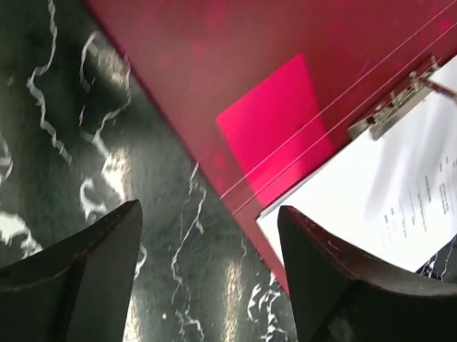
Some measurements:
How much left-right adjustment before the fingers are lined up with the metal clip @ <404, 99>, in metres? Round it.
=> Best guess: 0.15 metres to the right.
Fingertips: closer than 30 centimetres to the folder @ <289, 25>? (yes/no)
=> Yes
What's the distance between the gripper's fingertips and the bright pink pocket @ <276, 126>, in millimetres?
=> The bright pink pocket @ <276, 126> is 113 millimetres away.
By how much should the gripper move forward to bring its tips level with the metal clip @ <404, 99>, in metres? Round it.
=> About 0.15 metres along the axis.
